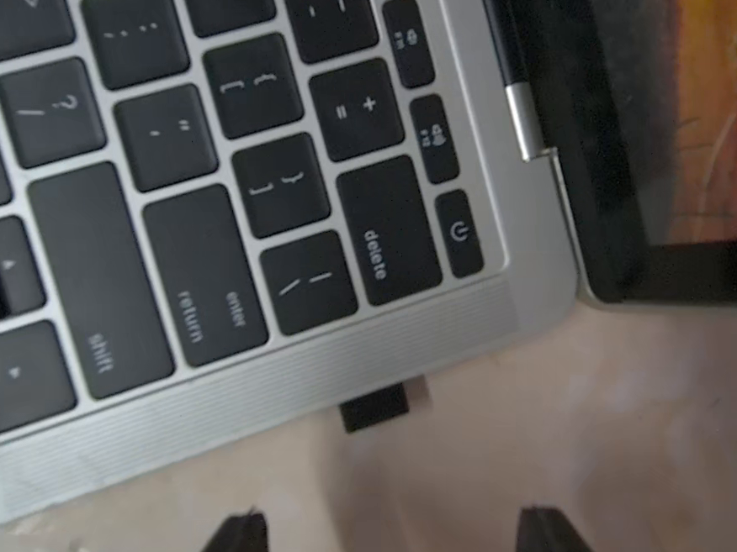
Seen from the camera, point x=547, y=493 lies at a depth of 137 mm.
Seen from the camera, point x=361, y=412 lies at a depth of 127 mm.
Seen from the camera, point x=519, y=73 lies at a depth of 120 mm.
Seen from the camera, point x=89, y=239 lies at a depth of 113 mm.
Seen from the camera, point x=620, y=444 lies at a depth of 138 mm.
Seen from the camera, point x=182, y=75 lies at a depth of 112 mm.
